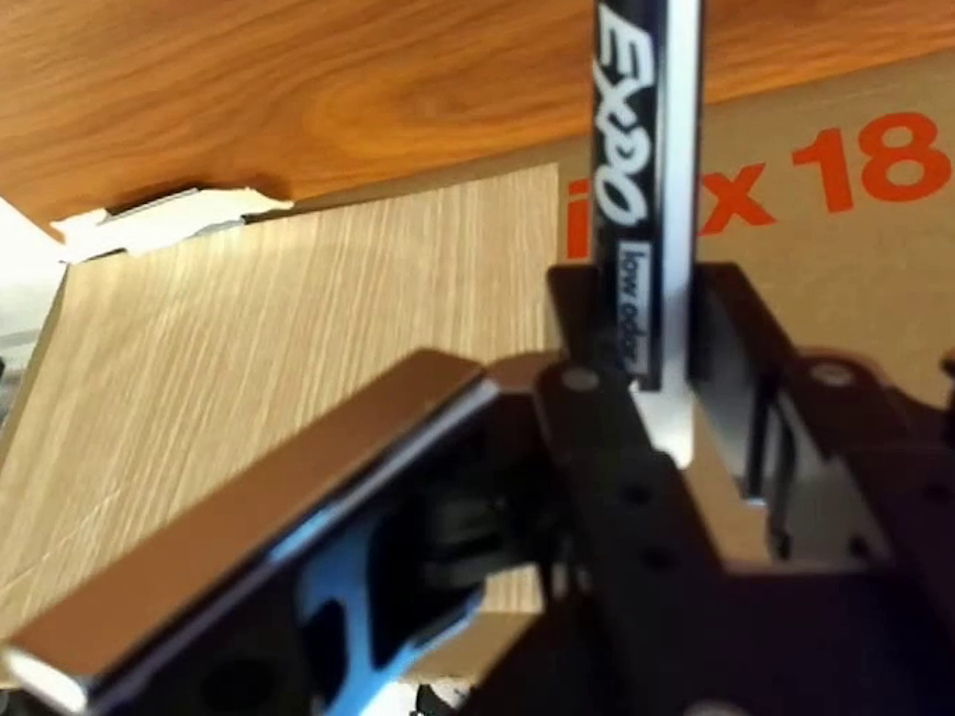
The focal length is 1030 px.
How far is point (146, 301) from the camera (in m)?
0.400
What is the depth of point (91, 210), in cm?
40.0
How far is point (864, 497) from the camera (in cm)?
9.8
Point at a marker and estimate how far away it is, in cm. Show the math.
Pixel: (652, 113)
Edges: (594, 84), (699, 88)
Span in the image = √((699 − 594)² + (88 − 84)²) = 105 px
Real span ≈ 1.5 cm
Distance = focal length × real span ÷ span in the image = 1030 × 1.5 ÷ 105 = 14.7 cm
